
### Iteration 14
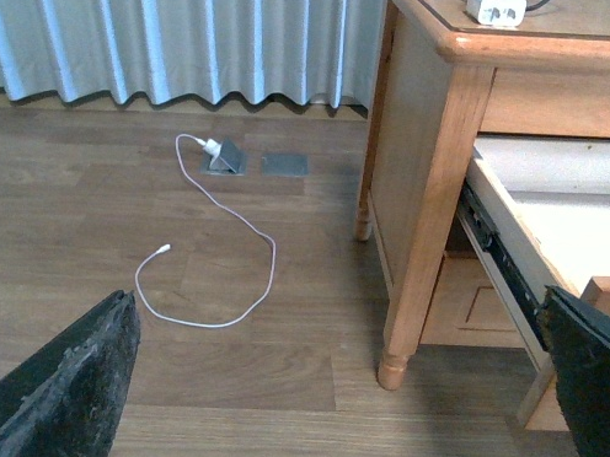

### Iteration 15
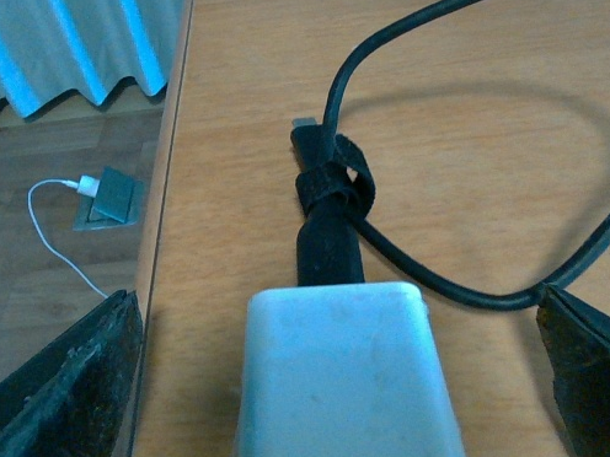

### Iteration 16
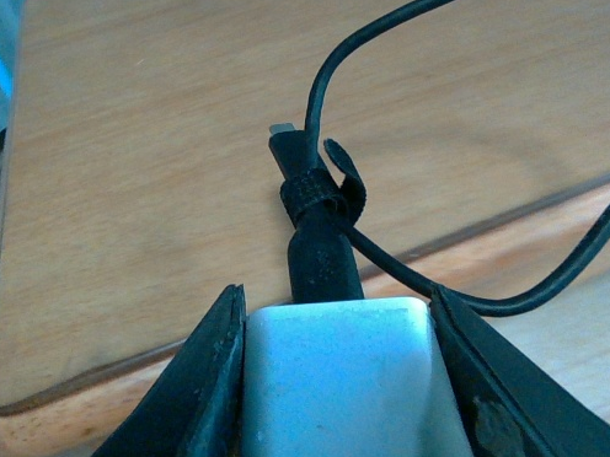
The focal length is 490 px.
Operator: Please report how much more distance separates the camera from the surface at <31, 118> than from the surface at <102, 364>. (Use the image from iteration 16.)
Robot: About 117 mm
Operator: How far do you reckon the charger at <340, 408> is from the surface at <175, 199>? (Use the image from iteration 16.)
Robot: About 153 mm
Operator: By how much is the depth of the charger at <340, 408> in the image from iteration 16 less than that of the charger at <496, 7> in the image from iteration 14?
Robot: 341 mm
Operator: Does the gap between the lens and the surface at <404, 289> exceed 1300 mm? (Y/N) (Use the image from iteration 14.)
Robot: N
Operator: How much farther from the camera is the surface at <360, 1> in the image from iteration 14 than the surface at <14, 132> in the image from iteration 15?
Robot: 303 mm
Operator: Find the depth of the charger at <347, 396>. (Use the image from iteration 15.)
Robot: About 87 mm
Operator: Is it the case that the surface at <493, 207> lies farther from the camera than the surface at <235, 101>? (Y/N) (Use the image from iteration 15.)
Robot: N
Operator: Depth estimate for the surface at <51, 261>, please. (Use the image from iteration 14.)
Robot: About 938 mm
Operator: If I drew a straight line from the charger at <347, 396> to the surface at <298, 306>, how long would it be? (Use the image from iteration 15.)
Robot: About 21 mm
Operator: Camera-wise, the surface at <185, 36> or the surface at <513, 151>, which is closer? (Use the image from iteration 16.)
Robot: The surface at <513, 151>
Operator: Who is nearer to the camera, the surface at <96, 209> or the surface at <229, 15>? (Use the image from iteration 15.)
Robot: The surface at <229, 15>
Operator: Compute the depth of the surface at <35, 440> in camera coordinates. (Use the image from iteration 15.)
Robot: About 66 mm
